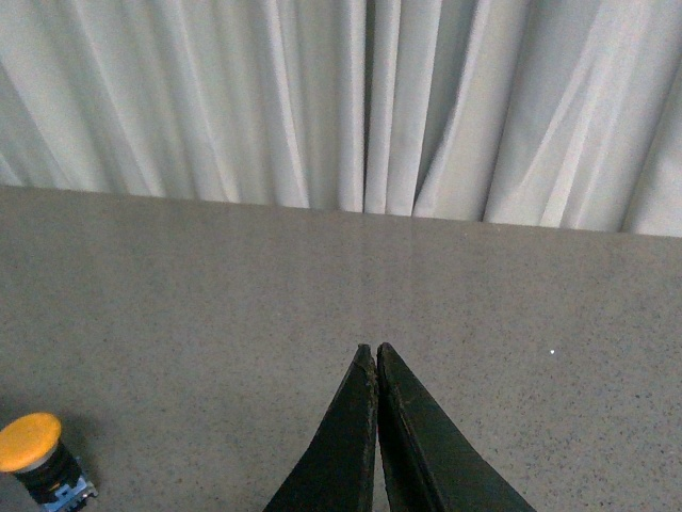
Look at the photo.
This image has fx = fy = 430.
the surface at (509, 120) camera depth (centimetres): 52.0
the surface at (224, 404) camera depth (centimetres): 35.9
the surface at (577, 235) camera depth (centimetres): 57.4
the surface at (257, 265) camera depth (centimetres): 53.5
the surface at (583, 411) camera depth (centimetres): 34.3
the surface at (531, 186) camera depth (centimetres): 54.9
